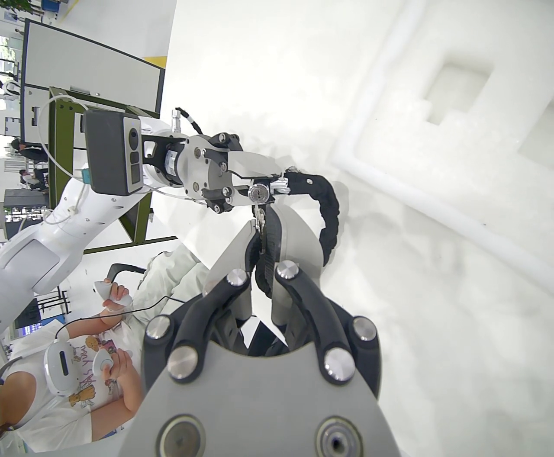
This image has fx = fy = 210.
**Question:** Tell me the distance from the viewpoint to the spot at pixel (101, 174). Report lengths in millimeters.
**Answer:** 167 millimeters

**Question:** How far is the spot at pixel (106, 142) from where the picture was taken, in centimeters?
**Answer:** 15.8 centimeters

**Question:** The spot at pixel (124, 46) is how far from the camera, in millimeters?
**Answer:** 2057 millimeters

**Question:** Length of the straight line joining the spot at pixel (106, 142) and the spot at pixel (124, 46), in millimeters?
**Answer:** 2968 millimeters

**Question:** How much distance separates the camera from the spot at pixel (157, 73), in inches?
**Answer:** 58.4 inches

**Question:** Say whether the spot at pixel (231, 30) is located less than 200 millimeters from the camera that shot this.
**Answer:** no

